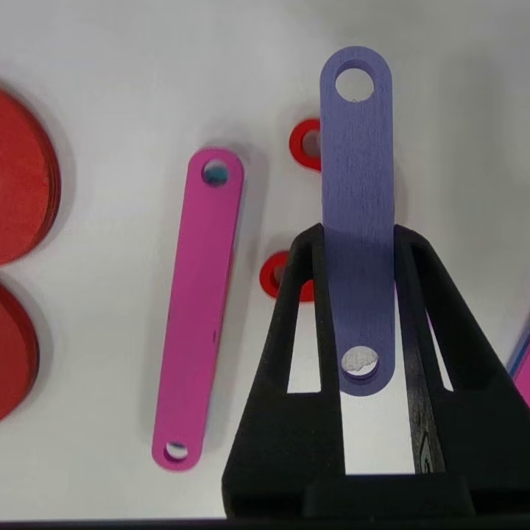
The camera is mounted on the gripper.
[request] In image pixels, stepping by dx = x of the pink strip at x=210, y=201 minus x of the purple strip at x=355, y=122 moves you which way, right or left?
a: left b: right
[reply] a
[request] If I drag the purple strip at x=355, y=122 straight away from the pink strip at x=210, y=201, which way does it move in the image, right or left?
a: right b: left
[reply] a
